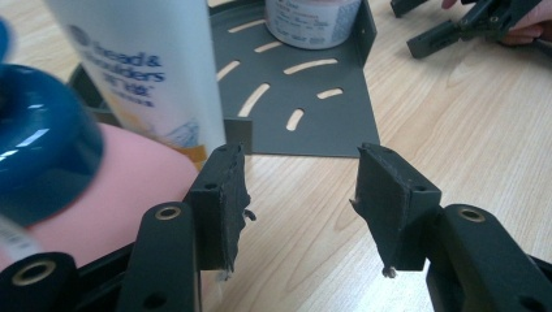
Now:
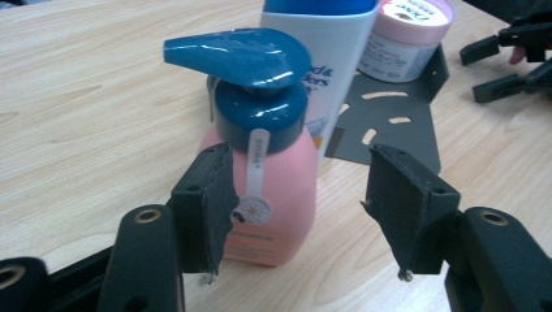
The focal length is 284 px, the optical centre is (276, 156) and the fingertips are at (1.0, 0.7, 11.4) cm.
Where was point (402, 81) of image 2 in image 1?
[330, 46]
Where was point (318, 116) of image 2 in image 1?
[177, 123]
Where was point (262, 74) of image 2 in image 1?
out of view
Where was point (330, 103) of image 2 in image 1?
[187, 101]
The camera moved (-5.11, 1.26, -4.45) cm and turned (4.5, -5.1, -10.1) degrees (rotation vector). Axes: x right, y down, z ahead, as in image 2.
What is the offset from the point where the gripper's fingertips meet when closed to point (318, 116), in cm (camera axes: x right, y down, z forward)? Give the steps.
In image 1: (177, 123)
Lens distortion: small
With the camera's turn undone = (177, 123) rotated by (-4.5, 5.1, 10.1) degrees = (210, 132)
Shift in x = 210 - 318 = -108 px
Pixels from centre = 210 - 276 = -66 px
Depth = (focal length × move right - pixels from centre × move ahead) / shift = (284 × (-5.11) - (-66) × (-4.45)) / (-108) = (-1451.24 - 293.7) / (-108) = -1744.94 / (-108) = 16.2 cm
Right of the camera = (x - centre x) × depth / focal length = (318 - 276) × 16.2 / 284 = 2.4 cm
Down from the camera = (y - centre y) × depth / focal length = (116 - 156) × 16.2 / 284 = -2.3 cm
Offset = (right, down, depth) - fingertips = (2.4, -2.3, 16.2) - (1.0, 0.7, 11.4) = (1.4, -3.0, 4.8) cm
Would closing now pinch that exact spot? no
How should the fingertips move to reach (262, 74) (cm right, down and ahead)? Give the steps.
In image 1: out of view, so can't triangulate
Depth by eye ≈ 8.7 cm
Right of the camera = (x - centre x) × depth / focal length = (262 - 276) × 8.7 / 284 = -0.4 cm
Down from the camera = (y - centre y) × depth / focal length = (74 - 156) × 8.7 / 284 = -2.5 cm
Offset = (right, down, depth) - fingertips = (-0.4, -2.5, 8.7) - (1.0, 0.7, 11.4) = (-1.4, -3.2, -2.7) cm
Would closing now pinch that exact spot? no
